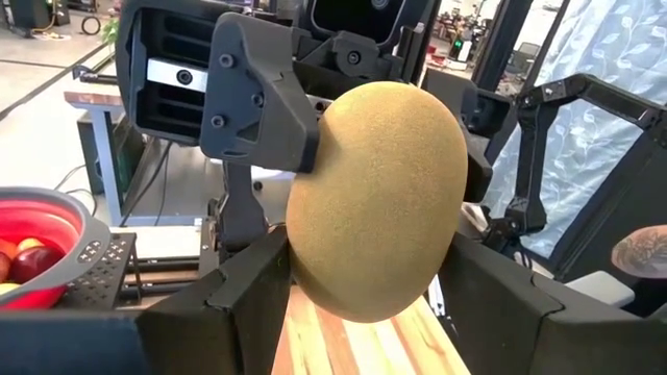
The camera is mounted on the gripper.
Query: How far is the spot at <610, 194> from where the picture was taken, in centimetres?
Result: 186.8 cm
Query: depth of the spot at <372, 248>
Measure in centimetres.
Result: 8.5 cm
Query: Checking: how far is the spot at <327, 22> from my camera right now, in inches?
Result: 6.8 in
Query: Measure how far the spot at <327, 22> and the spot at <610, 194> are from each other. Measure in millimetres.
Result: 2292 mm
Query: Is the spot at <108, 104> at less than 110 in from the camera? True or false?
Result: True
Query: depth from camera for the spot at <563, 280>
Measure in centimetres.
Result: 215.4 cm
